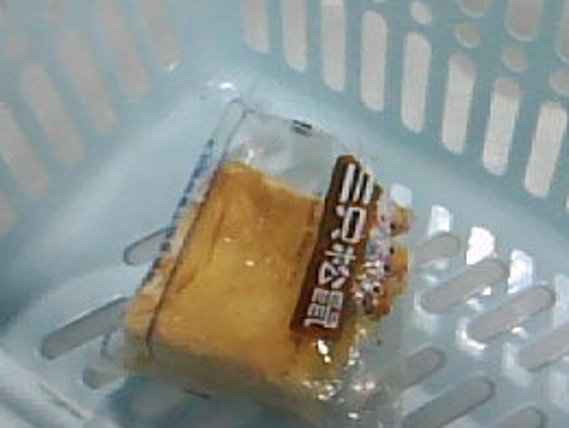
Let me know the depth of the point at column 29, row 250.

42.6 centimeters

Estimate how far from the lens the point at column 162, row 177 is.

45.0 centimeters

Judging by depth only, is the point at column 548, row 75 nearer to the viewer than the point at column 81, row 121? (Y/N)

Y

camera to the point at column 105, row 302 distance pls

42.2 centimeters

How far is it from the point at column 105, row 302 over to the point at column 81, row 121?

7.0 centimeters

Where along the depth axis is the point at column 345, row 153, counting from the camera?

40.1 centimeters

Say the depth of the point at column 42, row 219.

42.8 centimeters

